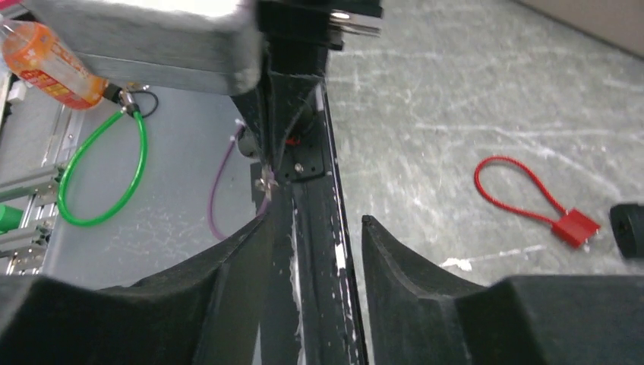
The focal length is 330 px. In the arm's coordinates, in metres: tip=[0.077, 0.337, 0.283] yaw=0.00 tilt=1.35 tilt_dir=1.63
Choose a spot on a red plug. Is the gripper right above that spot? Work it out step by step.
Red plug: pixel (576, 227)
Where the gripper would land: (315, 222)
Error right in the picture ≈ 0.208 m
Error up in the picture ≈ 0.063 m
Picture right, in the arm's axes = (cos(yaw), sin(yaw)) = (cos(0.00), sin(0.00)) = (1.000, 0.000)
Picture up, in the arm's axes = (-sin(yaw), cos(yaw)) = (0.000, 1.000)
Move = error right × picture right + error up × picture up = 0.208 × (1.000, 0.000) + 0.063 × (0.000, 1.000) = (0.208, 0.063) m
Target = tip + move = (0.077, 0.337) + (0.208, 0.063) = (0.285, 0.400) m
Length of the move = √(0.208² + 0.063²) = 0.217 m
Lined up (within 0.02 m)? 0.217 ≥ 0.02, so no
